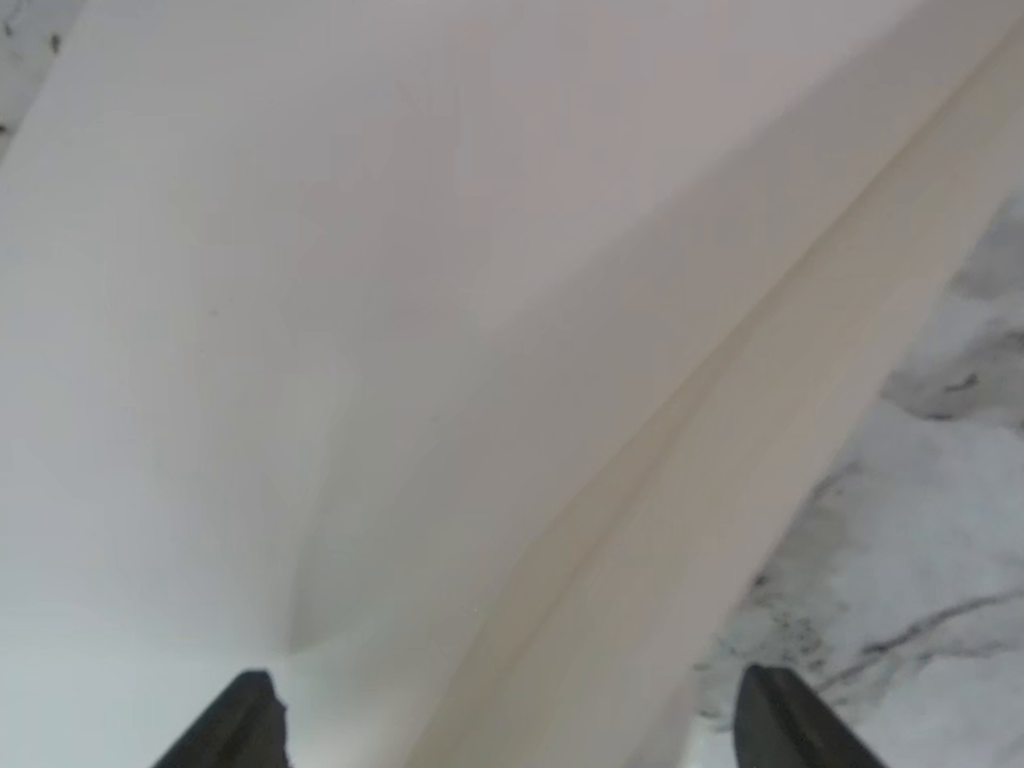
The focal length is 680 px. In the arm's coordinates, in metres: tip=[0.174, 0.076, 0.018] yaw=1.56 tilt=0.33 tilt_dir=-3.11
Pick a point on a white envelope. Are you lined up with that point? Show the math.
White envelope: at (413, 201)
Where the gripper would land: (501, 657)
Error right in the image ≈ -0.013 m
Error up in the image ≈ 0.067 m
Image right, in the arm's axes = (cos(yaw), sin(yaw)) = (cos(1.56), sin(1.56)) = (0.011, 1.000)
Image up, in the arm's axes = (-sin(yaw), cos(yaw)) = (-1.000, 0.011)
Move = error right * image right + error up * image up = -0.013 * (0.011, 1.000) + 0.067 * (-1.000, 0.011) = (-0.067, -0.012) m
Target = tip + move = (0.174, 0.076) + (-0.067, -0.012) = (0.107, 0.064) m
Distance to move = sqrt((-0.067)^2 + (-0.012)^2) = 0.068 m
Lined up (within 0.02 m)? 0.068 >= 0.02, so no
